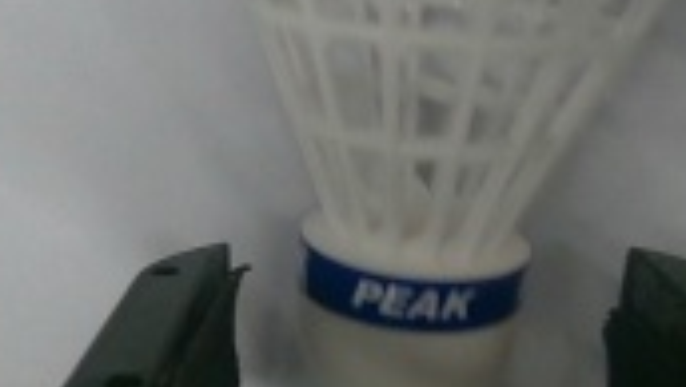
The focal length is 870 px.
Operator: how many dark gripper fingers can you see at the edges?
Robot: two
Operator: Is the distance from the camera to the spot at <89, 381> smaller than the distance from the camera to the spot at <221, 5>? Return a boolean.
Robot: true
Operator: closest to cam between the spot at <356, 337> and the spot at <532, 233>?
Robot: spot at <356, 337>
Operator: What distance is the white plastic shuttlecock located at <440, 89> from the camera at? (in centimetres) Just the number.
Robot: 6.7
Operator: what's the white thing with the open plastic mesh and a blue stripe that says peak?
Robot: it's a badminton shuttlecock.
Operator: what is distance of the spot at <1, 93> to the camera
(in centimetres) Just the number.
Robot: 11.3
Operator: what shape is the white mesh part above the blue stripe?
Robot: it's like a cone that flares out toward the top.
